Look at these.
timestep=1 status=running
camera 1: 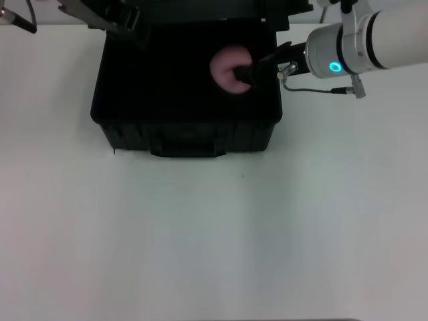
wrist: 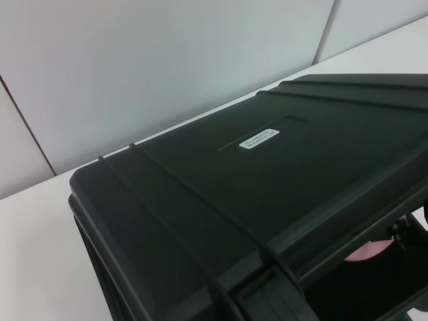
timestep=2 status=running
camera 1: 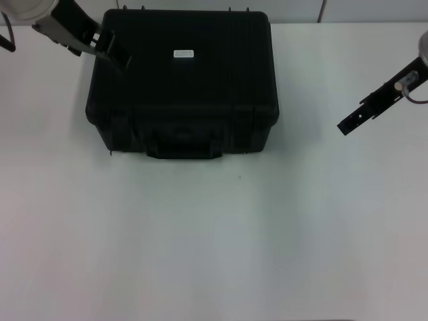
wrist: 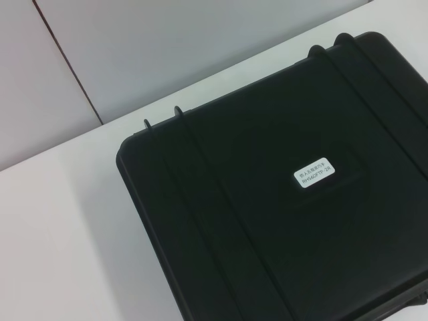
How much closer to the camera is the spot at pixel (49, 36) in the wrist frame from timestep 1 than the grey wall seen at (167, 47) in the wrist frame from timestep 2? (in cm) 8.6 cm
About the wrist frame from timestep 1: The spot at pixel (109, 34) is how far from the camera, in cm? 38.9 cm
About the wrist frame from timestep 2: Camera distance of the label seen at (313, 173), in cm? 32.0 cm
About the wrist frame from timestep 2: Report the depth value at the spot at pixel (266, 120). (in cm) 34.5 cm
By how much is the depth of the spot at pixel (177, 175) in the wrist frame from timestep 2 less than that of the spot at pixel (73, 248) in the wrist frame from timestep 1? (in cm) 8.8 cm
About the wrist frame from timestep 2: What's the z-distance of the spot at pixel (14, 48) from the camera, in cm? 35.6 cm
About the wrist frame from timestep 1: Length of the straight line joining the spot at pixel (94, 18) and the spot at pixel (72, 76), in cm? 6.2 cm
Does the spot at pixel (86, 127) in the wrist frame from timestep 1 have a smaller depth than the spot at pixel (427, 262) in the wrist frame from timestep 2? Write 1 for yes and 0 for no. 0
